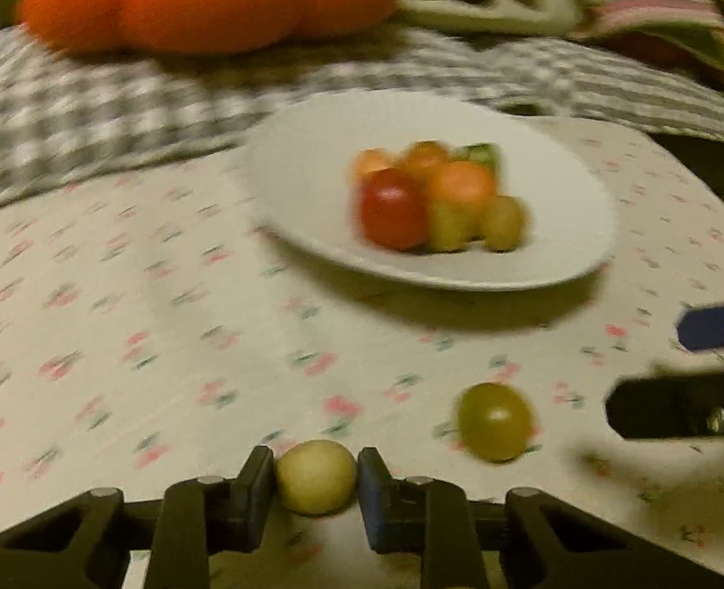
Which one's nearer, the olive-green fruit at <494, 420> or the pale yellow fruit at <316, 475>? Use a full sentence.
Looking at the olive-green fruit at <494, 420> and the pale yellow fruit at <316, 475>, the camera sits closer to the pale yellow fruit.
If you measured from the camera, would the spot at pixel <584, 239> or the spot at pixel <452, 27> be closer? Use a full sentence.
When the spot at pixel <584, 239> and the spot at pixel <452, 27> are compared by distance to the camera, the closer is the spot at pixel <584, 239>.
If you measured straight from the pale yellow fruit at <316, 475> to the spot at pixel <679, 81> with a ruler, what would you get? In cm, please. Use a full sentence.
Measured in 3D, the distance from the pale yellow fruit at <316, 475> to the spot at pixel <679, 81> is 75.3cm.
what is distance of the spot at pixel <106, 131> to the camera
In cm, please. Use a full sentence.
The distance between the lens and the spot at pixel <106, 131> is 28.8cm.
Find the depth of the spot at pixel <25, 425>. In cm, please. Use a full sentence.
Judging by eye, the spot at pixel <25, 425> is 16.3cm from the camera.
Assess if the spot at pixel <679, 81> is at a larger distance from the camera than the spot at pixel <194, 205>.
yes
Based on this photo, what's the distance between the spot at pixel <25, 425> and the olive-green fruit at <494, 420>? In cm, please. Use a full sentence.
Measured point to point, the spot at pixel <25, 425> and the olive-green fruit at <494, 420> are 18.8cm apart.
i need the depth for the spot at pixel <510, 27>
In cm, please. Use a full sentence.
Relative to the camera, the spot at pixel <510, 27> sits at a depth of 52.6cm.
